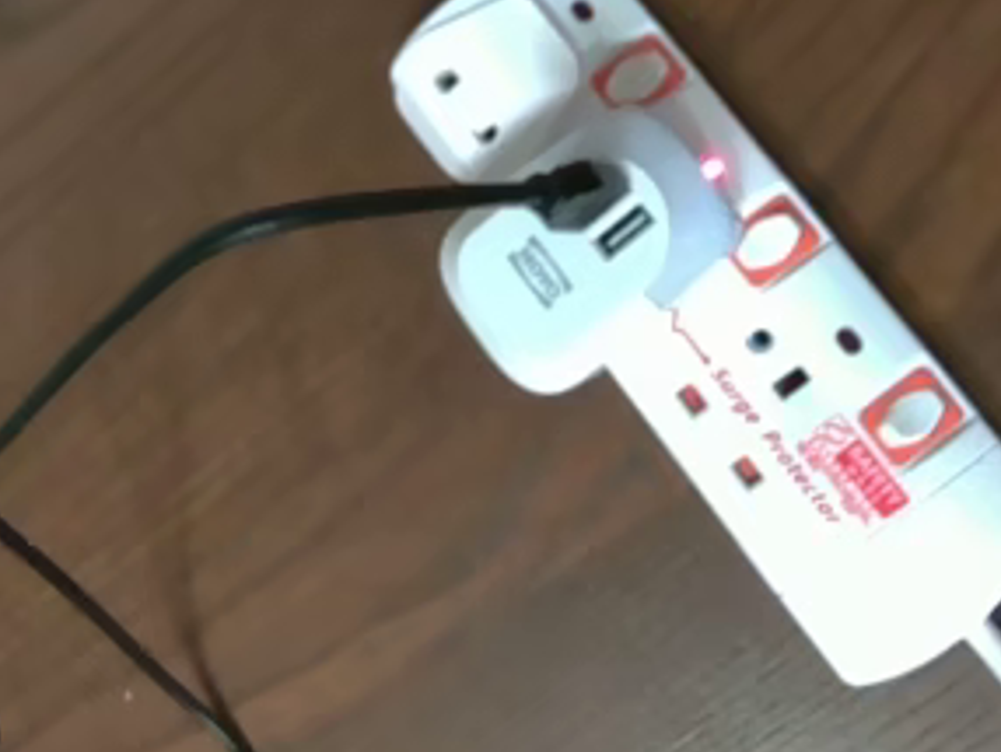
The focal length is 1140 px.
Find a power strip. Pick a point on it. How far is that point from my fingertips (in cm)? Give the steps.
Where the fingertips would meet: pixel (463, 691), depth: about 9.5 cm
Power strip: pixel (876, 501), depth: about 27.4 cm
Forward = object depth - fingertip depth = 27.4 - 9.5 = 17.9 cm
Right of the fingertips: about 10.0 cm
Down from the fingertips: about 2.0 cm
Straight-line distance = sqrt(forward^2 + right^2 + down^2) = sqrt(17.9^2 + 10.0^2 + 2.0^2) = 20.6 cm
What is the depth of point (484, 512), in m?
0.332
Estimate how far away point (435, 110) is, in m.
0.309
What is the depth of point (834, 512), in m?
0.278
